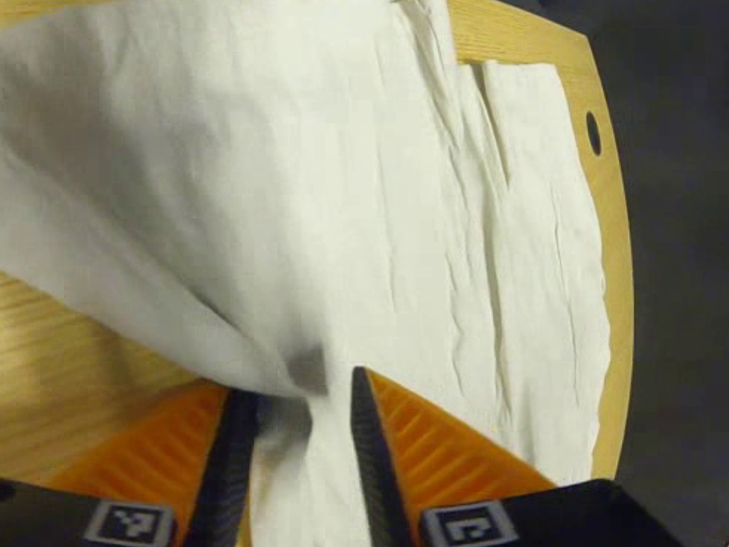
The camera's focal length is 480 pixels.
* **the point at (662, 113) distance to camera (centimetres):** 58.0
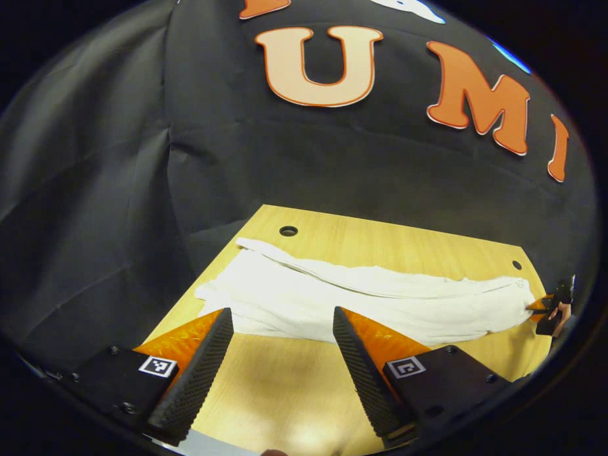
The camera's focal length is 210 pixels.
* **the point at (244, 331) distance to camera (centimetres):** 33.2
